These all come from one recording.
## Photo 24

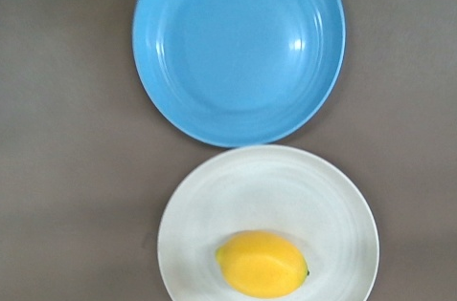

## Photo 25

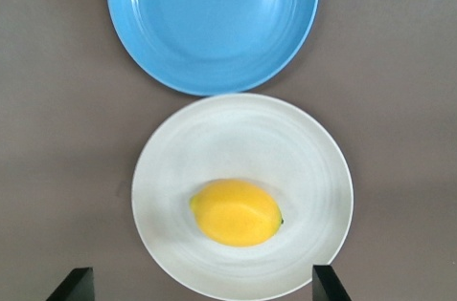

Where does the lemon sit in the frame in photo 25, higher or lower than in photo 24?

higher

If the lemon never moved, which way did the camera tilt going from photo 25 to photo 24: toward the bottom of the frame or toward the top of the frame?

toward the top of the frame

